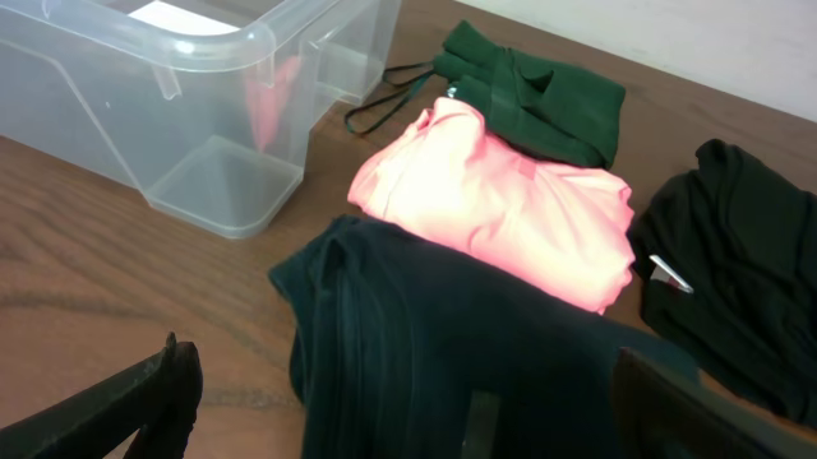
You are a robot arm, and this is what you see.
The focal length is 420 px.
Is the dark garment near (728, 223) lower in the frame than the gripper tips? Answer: no
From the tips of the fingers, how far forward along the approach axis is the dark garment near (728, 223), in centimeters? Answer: 16.7 centimeters
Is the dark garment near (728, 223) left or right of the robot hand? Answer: right
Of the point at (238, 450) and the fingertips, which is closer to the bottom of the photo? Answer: the point at (238, 450)
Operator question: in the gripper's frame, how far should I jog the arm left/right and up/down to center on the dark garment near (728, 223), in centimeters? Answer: 20.3 centimeters to the right, then 3.4 centimeters down
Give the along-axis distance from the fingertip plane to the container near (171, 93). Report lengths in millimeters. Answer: 110 millimeters
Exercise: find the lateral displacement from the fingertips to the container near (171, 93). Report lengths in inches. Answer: 3.9 inches to the left
